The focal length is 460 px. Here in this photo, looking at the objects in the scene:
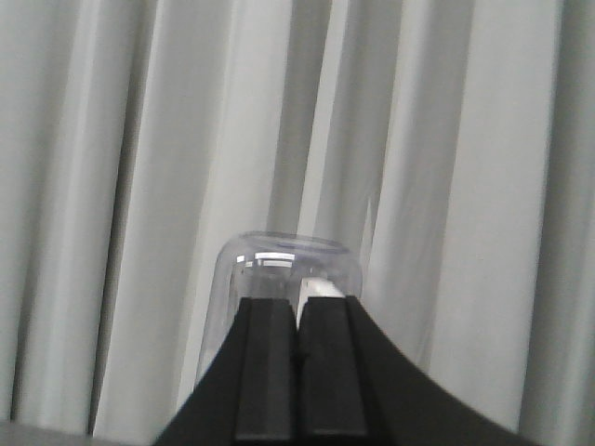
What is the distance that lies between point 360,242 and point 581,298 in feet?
1.062

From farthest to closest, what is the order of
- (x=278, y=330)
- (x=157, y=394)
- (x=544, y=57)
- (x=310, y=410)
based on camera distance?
(x=157, y=394) > (x=544, y=57) > (x=278, y=330) > (x=310, y=410)

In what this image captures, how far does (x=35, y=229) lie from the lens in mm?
757

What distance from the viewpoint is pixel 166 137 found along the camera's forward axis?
28.17 inches

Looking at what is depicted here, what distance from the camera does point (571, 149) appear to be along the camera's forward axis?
0.678 meters

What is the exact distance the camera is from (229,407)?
0.073 metres

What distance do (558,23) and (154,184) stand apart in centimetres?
63.8

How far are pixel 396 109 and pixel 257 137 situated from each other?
0.213m

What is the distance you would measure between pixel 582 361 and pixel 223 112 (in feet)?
2.134

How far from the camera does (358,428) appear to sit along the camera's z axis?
0.070 m

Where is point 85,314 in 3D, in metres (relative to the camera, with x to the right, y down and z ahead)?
(-0.334, 0.169, 0.725)

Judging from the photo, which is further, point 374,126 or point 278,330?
point 374,126

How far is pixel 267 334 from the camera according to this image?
94 mm

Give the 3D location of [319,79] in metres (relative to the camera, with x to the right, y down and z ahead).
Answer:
(0.031, -0.194, 0.703)

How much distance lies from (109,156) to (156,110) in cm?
10.7

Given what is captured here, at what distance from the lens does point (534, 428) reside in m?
0.690

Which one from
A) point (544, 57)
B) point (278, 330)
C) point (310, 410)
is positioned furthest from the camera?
point (544, 57)

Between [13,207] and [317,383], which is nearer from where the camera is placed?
[317,383]

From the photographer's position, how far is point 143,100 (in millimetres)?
719

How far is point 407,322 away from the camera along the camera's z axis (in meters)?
0.699

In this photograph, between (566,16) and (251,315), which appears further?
(566,16)

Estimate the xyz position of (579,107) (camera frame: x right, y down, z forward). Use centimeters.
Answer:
(40.7, -14.4, 67.5)

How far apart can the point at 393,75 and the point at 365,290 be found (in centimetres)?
32.8
